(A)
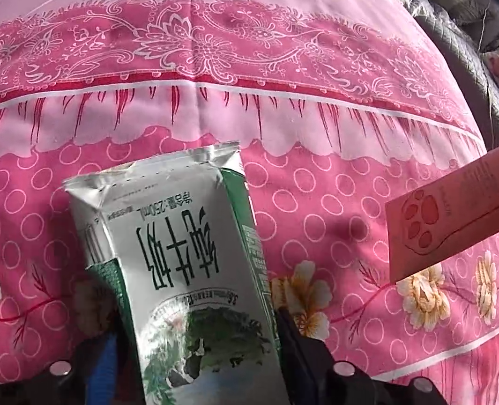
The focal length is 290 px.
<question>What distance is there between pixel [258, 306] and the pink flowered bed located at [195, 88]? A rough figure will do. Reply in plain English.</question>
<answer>Around 138 millimeters, point to point.</answer>
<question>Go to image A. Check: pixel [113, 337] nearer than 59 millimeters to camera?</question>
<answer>no</answer>
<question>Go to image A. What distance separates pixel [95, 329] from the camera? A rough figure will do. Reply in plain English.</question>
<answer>105 millimeters, roughly.</answer>
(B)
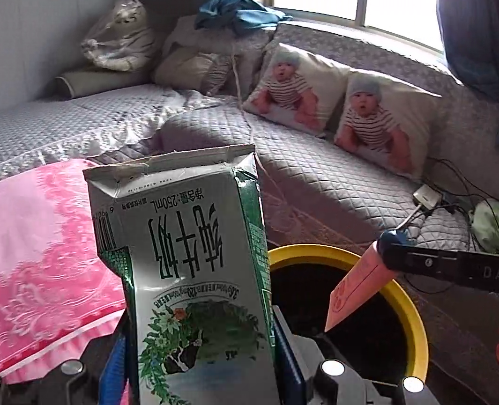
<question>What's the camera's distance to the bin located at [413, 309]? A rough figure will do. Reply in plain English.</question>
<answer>It's 330 millimeters away.</answer>
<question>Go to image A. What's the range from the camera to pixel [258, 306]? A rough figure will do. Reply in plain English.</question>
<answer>95 millimeters, roughly.</answer>
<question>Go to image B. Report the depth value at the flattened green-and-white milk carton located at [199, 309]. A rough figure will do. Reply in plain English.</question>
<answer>The flattened green-and-white milk carton located at [199, 309] sits about 95 millimeters away.</answer>
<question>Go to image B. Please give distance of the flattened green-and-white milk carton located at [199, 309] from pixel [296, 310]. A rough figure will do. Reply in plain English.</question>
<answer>Close to 358 millimeters.</answer>
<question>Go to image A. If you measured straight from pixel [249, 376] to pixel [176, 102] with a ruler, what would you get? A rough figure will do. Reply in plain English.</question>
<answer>Looks like 151 millimeters.</answer>
